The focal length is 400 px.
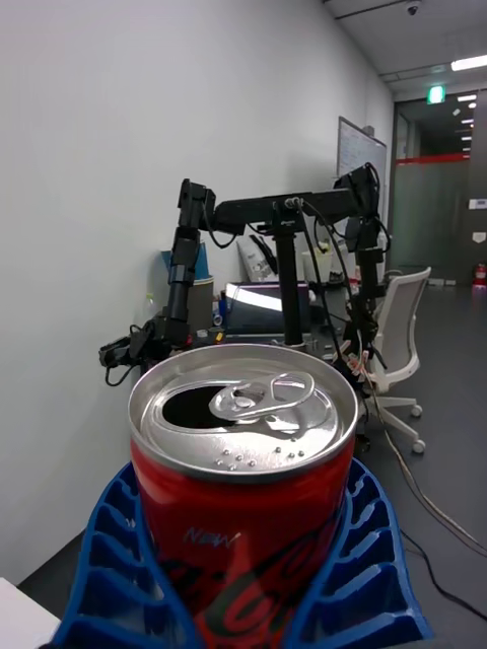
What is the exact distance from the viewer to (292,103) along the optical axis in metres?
2.830

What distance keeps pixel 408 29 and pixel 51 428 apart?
15.275 feet

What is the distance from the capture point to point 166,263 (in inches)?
72.02

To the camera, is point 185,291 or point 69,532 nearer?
point 185,291

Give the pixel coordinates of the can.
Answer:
(245,477)

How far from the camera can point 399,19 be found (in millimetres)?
3600

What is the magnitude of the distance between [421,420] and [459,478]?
535 millimetres

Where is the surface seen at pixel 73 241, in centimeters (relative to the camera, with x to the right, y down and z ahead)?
(-58.1, -30.2, 139.5)

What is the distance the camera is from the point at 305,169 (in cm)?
316.2

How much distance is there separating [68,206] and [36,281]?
0.287 m

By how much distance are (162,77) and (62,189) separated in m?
0.744

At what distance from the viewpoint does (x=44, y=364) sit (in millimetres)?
1349

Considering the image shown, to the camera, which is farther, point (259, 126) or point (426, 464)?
point (259, 126)

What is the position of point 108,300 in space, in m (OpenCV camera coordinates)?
(-0.514, -0.106, 1.563)

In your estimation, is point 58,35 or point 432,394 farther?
point 432,394

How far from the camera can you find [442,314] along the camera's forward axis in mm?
4493

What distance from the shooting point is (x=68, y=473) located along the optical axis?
1.490m

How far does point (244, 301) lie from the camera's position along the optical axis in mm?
1655
